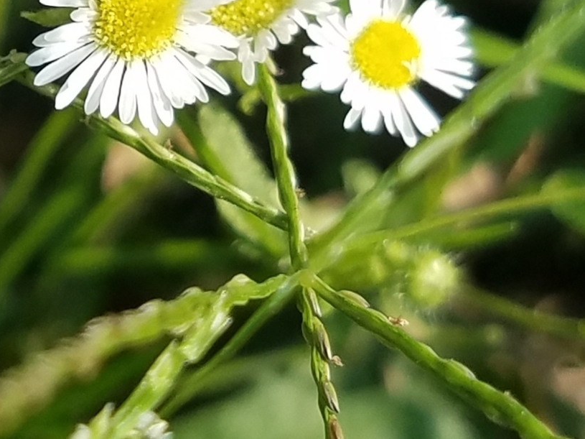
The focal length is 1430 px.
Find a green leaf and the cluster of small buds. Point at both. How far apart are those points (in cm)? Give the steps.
Green leaf: pixel (239, 172), depth ≈ 10.7 cm
Cluster of small buds: pixel (405, 273), depth ≈ 10.3 cm
Gap across the image ≈ 1.4 cm
Depth gap = 10.7 − 10.3 = 0.4 cm
Straight-line distance = √(gap across the image² + depth gap²) = √(1.4² + 0.4²) = 1.5 cm
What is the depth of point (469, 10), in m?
0.139
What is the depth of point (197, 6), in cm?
8.5
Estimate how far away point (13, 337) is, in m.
0.125
